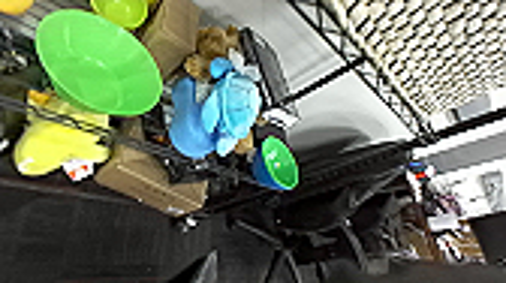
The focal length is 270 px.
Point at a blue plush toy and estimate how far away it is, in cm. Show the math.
Pixel: (212, 124)
Edge pixels: (173, 143), (248, 78)
Span in pixels = √((248 - 173)² + (143 - 78)²) = 99 px
True span ≈ 21.8 cm
Distance = focal length × true span / span in pixels = 270 × 21.8 / 99 = 59.5 cm
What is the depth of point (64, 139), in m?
0.677
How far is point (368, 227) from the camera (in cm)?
111.5
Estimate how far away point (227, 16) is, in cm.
74.2
